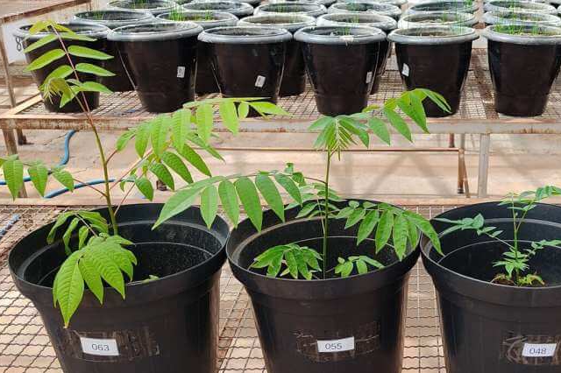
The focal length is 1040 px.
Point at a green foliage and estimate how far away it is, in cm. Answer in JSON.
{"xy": [512, 245], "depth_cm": 159.4}
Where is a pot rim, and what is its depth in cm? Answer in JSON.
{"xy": [154, 31], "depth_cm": 251.2}
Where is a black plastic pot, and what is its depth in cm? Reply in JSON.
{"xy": [141, 325], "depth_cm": 142.0}
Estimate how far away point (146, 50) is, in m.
2.403
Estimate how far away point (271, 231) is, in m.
1.598
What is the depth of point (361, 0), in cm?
302.1
